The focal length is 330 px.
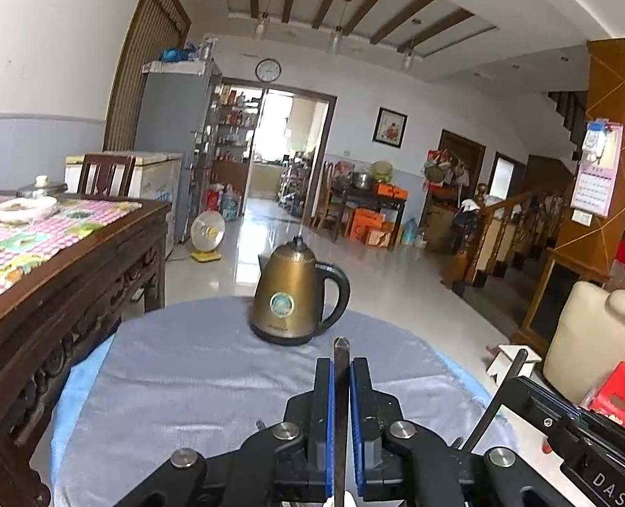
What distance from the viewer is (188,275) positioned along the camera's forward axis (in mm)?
2410

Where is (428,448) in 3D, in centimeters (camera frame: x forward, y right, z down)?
(6.4, 2.7, 4.7)

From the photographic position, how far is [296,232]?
14.417ft

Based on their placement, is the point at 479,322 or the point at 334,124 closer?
the point at 479,322

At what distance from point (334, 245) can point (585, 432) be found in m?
3.997

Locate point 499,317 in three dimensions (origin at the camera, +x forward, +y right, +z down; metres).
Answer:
(2.521, 1.668, 0.544)

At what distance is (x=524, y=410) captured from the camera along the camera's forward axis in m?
0.136

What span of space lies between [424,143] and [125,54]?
4.421 metres

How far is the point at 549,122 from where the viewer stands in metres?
4.134

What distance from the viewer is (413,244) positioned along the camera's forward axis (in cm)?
507.3

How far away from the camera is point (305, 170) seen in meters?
5.049

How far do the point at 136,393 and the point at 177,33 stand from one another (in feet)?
12.855

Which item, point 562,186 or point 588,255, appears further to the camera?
point 562,186

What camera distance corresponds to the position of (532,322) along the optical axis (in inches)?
82.49

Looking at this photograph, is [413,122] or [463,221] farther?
[413,122]

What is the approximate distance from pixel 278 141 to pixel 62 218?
4561 millimetres

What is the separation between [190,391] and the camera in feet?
1.637

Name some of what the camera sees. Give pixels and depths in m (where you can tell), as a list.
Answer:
- cream armchair [617,344]
- thin dark utensil [339,428]
- grey cloth [177,386]: 0.502 m
- brass kettle [292,296]: 0.683 m
- carved wooden sideboard [46,302]
